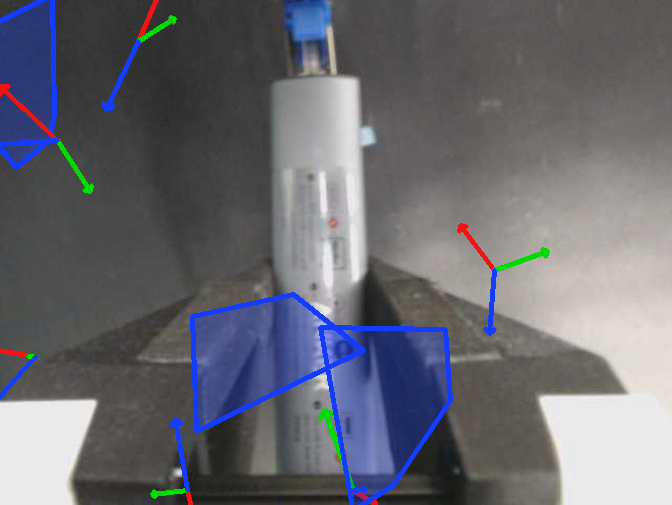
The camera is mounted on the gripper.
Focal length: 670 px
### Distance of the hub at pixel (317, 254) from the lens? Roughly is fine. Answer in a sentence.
As far as I can tell, the hub at pixel (317, 254) is 148 mm from the camera.

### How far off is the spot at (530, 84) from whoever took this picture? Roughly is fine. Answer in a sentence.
The estimated depth of the spot at (530, 84) from the camera is 247 mm.

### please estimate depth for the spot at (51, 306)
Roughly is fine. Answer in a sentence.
In camera coordinates, the spot at (51, 306) has a depth of 274 mm.

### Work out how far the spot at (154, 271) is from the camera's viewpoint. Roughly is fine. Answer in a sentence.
In this image, the depth of the spot at (154, 271) is roughly 268 mm.

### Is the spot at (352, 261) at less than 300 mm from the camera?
Yep.

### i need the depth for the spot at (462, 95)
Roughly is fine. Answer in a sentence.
The distance from the camera to the spot at (462, 95) is 250 mm.

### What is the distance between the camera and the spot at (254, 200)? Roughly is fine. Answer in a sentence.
From where the picture was taken, the spot at (254, 200) is about 262 mm away.

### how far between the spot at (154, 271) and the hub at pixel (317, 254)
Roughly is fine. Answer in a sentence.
A straight line from the spot at (154, 271) to the hub at pixel (317, 254) would be 138 mm long.

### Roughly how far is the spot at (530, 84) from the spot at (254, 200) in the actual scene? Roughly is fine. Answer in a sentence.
Taking depth into account, the spot at (530, 84) and the spot at (254, 200) are 113 mm apart.

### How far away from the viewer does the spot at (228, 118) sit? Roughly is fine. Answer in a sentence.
Looking through the camera, the spot at (228, 118) is about 260 mm away.

